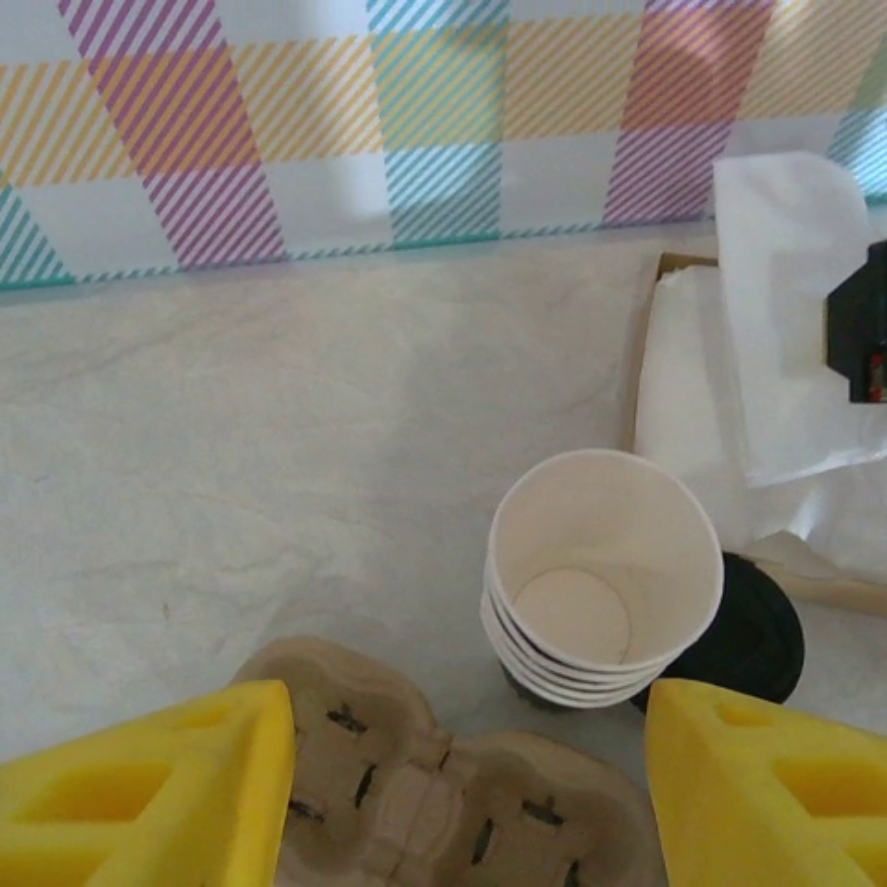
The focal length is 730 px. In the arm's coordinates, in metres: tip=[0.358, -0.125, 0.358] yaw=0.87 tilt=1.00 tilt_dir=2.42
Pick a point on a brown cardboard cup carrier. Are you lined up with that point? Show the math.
Brown cardboard cup carrier: at (401, 802)
Spot straight below the gripper: (453, 836)
Error right in the image ≈ -0.023 m
Error up in the image ≈ 0.013 m
Image right, in the arm's axes = (cos(yaw), sin(yaw)) = (cos(0.87), sin(0.87)) = (0.645, 0.764)
Image up, in the arm's axes = (-sin(yaw), cos(yaw)) = (-0.764, 0.645)
Move = error right × image right + error up × image up = -0.023 × (0.645, 0.764) + 0.013 × (-0.764, 0.645) = (-0.025, -0.009) m
New position = tip + move = (0.358, -0.125) + (-0.025, -0.009) = (0.333, -0.134) m
Length of the move = √((-0.025)² + (-0.009)²) = 0.027 m
Lined up (within 0.02 m)? 0.027 ≥ 0.02, so no
